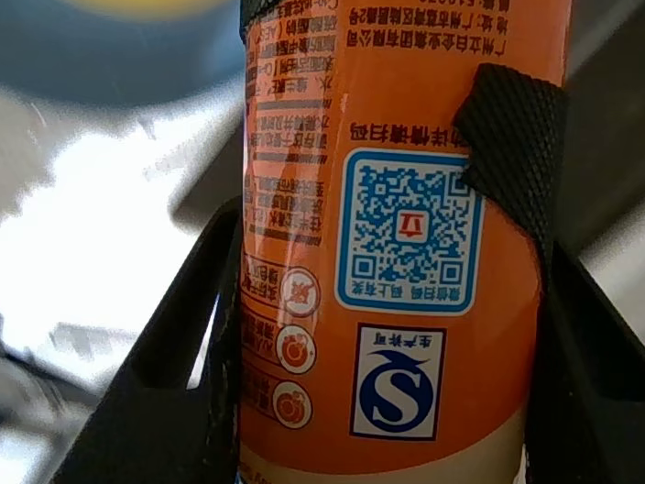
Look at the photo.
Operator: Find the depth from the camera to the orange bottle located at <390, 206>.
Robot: 3.3 in
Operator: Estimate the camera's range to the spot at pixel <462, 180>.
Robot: 3.3 in
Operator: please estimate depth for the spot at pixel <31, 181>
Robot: 12.0 in
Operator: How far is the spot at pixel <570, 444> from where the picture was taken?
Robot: 3.3 in
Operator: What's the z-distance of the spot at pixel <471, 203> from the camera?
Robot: 3.3 in
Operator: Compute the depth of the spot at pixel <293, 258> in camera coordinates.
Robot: 3.5 in
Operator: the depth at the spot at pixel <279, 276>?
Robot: 3.6 in
